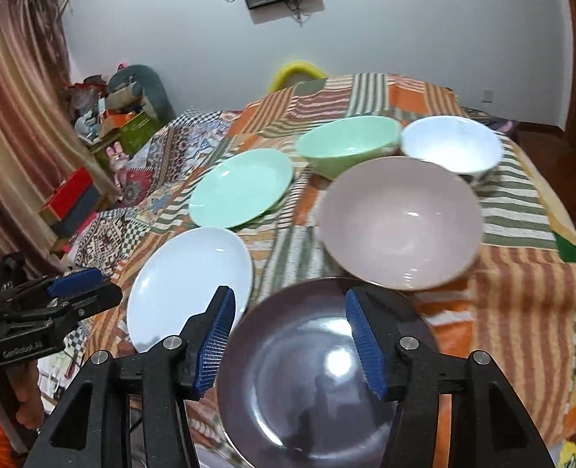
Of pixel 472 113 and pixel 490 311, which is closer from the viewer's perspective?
pixel 490 311

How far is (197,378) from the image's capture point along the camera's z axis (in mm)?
66

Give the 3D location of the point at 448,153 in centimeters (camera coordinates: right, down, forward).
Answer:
(23.4, -11.6, 31.0)

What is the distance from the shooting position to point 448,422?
133 mm

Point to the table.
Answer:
(525, 288)

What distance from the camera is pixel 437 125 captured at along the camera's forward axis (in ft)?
1.019

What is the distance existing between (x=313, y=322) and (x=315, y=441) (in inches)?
4.27

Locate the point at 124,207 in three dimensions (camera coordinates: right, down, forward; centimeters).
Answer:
(-65.3, -10.6, 87.8)

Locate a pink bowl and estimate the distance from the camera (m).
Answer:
(402, 221), 0.262 m

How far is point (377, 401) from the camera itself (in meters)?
0.160

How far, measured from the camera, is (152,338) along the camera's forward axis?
0.852ft

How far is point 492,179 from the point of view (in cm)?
25.6

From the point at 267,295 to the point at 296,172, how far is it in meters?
0.213

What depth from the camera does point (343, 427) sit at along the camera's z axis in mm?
154

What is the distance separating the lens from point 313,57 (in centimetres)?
124.1

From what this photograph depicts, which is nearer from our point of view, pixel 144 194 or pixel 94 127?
pixel 144 194

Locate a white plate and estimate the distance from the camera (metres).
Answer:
(189, 286), 0.306 metres

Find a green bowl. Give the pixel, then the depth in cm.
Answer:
(348, 142), 36.4 cm

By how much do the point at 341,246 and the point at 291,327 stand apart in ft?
0.286

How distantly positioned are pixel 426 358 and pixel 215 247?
0.962 feet

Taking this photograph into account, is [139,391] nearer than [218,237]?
Yes

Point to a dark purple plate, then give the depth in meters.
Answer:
(321,388), 0.183 meters

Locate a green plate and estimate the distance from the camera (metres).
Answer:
[242, 188], 0.417 metres
